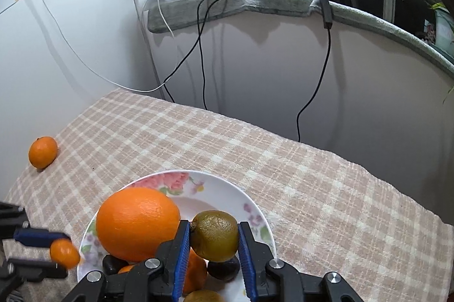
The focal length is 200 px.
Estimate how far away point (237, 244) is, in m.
0.110
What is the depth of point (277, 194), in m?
0.202
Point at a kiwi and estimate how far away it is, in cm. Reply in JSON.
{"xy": [215, 236], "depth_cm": 10.8}
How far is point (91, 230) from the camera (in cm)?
16.5
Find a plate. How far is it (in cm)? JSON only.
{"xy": [254, 218], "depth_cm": 15.7}
